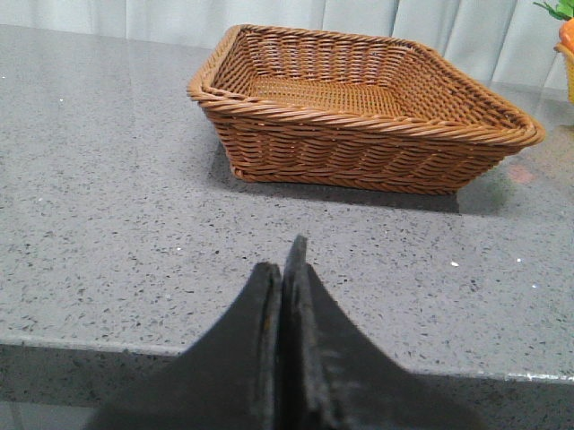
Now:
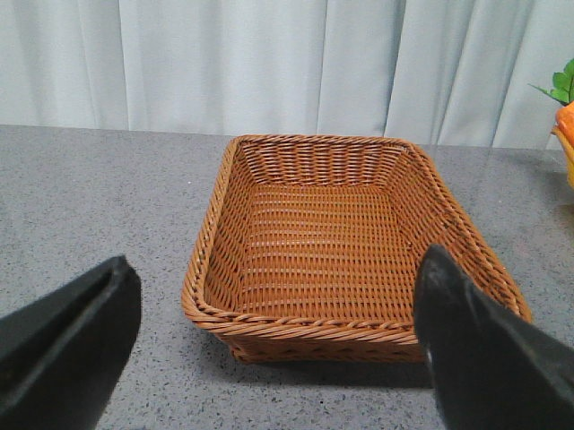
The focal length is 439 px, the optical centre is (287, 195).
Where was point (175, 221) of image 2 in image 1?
[174, 95]
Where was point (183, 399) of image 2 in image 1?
[183, 197]
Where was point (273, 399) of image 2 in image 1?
[277, 205]
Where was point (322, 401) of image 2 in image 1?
[326, 210]
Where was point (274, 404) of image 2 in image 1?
[278, 208]
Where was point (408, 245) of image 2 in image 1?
hidden
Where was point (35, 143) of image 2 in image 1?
[29, 38]
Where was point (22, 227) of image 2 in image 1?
[14, 84]
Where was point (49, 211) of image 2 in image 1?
[43, 77]
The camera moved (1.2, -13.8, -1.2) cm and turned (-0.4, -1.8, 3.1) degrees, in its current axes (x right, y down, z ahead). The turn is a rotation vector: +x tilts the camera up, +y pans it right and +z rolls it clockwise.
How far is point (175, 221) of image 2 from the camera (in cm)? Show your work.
Match in image 1: (174, 95)
Lens distortion: small
Without the rotation = (174, 95) rotated by (0.4, 1.8, -3.1) degrees = (183, 98)
Shift in y = 98 - 221 = -123 px
Pixels from centre = 98 - 195 = -97 px
Depth = (focal length * move down - pixels from centre * move ahead) / shift = (439 * (-13.8) - (-97) * (-1.2)) / (-123) = (-6058.2 - 116.4) / (-123) = -6174.6 / (-123) = 50.2 cm
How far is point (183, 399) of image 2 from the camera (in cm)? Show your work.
Match in image 1: (183, 197)
Lens distortion: small
Without the rotation = (183, 197) rotated by (0.4, 1.8, -3.1) degrees = (198, 199)
Shift in y = 199 - 399 = -200 px
Pixels from centre = 199 - 195 = 4 px
Depth = (focal length * move down - pixels from centre * move ahead) / shift = (439 * (-13.8) - 4 * (-1.2)) / (-200) = (-6058.2 - (-4.8)) / (-200) = -6053.4 / (-200) = 30.3 cm
